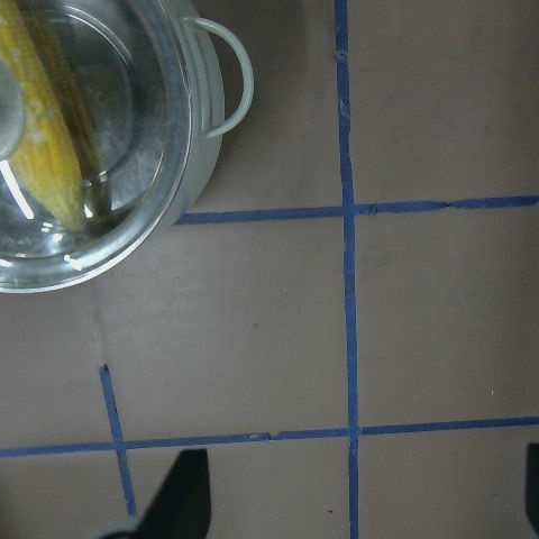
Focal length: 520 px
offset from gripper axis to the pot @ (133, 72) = left: 15.8 centimetres / up: 18.5 centimetres
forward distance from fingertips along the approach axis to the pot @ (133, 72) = 24.8 centimetres
